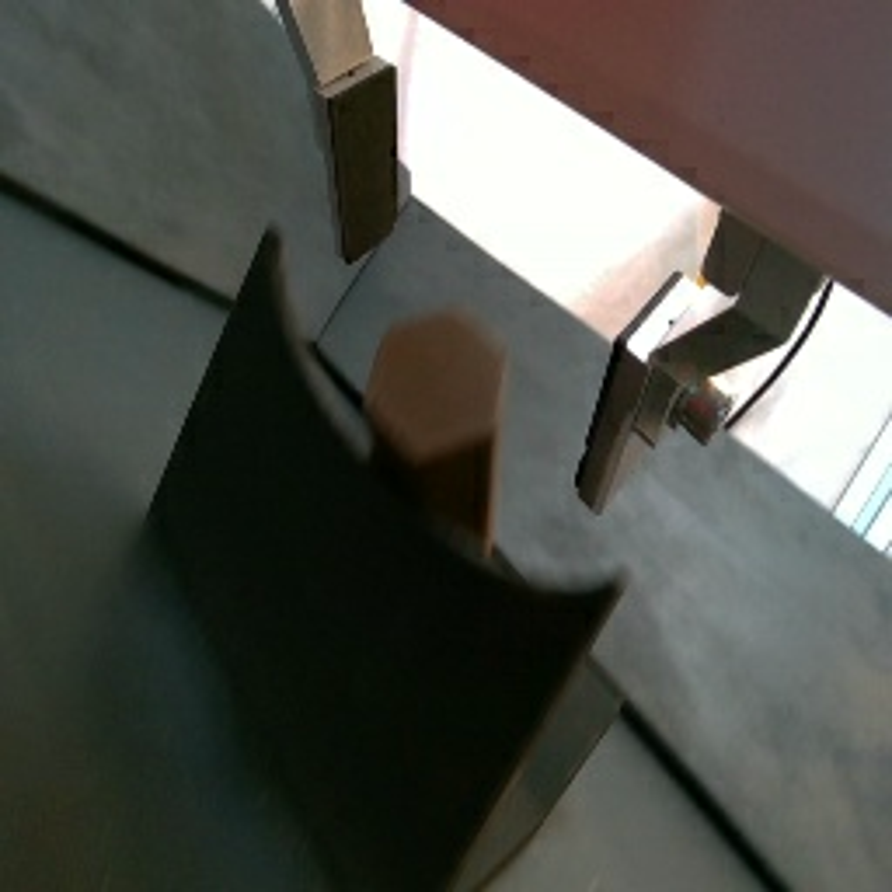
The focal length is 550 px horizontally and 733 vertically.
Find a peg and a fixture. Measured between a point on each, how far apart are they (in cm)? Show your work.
Peg: pixel (447, 412), depth: about 11.6 cm
Fixture: pixel (332, 576), depth: about 12.5 cm
Gap across the image: about 3.8 cm
Depth gap = 12.5 - 11.6 = 0.9 cm
Total distance = sqrt(gap across the image^2 + depth gap^2) = sqrt(3.8^2 + 0.9^2) = 3.9 cm
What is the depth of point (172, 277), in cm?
35.3
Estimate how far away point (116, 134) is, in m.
0.325
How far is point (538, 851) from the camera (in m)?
0.165
